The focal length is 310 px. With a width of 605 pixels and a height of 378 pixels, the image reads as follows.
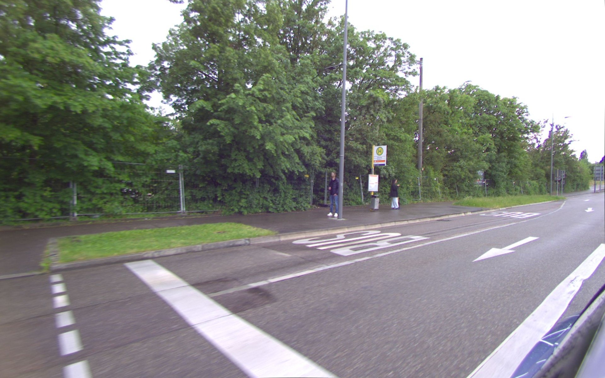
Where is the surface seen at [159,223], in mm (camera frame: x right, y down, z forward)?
(-4624, 1209, 10408)

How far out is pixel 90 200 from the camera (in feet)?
34.9

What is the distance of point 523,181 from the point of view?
42.4 m

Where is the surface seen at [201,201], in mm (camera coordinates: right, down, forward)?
(-4098, 664, 13280)

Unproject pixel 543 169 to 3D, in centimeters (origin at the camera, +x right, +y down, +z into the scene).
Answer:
(3766, -238, 4809)

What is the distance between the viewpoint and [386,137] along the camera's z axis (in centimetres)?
2031

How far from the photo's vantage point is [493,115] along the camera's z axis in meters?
35.0

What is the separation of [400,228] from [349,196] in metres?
8.09

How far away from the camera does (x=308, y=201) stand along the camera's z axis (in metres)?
16.9

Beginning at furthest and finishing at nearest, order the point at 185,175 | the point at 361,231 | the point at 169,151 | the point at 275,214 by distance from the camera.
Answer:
the point at 275,214, the point at 185,175, the point at 169,151, the point at 361,231

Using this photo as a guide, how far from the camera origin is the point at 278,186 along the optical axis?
15.4m

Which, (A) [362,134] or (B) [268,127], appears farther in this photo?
(A) [362,134]

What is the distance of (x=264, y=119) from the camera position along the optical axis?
44.9 feet

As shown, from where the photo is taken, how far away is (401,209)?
17021 mm

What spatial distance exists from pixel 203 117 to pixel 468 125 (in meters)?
32.9

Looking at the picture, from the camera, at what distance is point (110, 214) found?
1074 centimetres

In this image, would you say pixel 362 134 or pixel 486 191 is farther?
pixel 486 191

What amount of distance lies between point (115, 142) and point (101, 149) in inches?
44.4

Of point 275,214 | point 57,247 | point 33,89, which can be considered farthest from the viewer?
point 275,214

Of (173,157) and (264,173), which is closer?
(173,157)

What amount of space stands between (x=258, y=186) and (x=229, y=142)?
2.34m

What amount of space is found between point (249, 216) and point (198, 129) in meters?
4.13

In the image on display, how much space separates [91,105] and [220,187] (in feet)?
18.9
